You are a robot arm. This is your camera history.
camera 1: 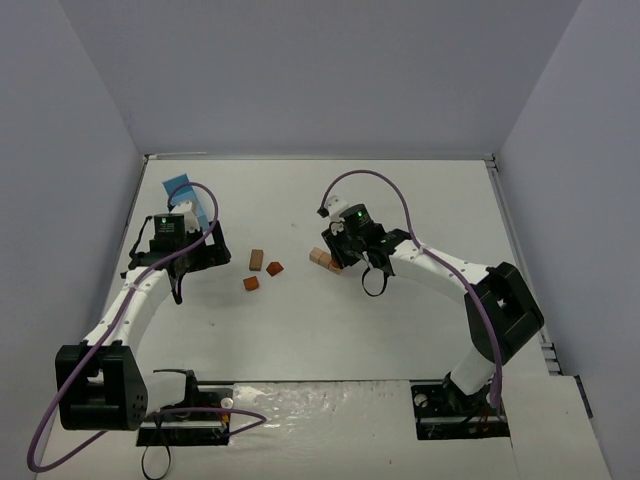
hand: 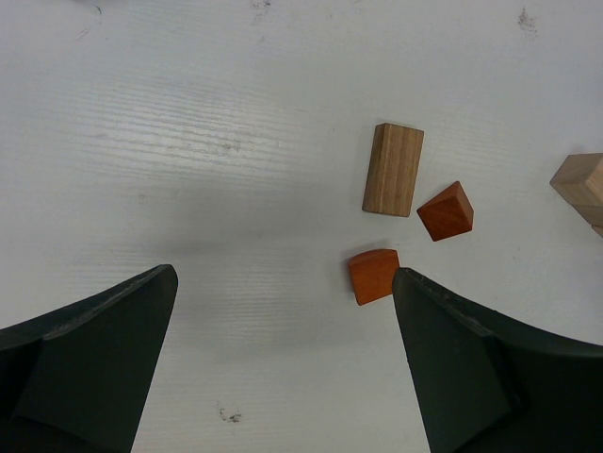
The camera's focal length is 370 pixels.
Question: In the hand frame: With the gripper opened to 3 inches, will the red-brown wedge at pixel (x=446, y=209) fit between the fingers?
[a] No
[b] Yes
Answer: b

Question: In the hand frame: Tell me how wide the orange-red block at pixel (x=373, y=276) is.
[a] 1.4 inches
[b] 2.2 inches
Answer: a

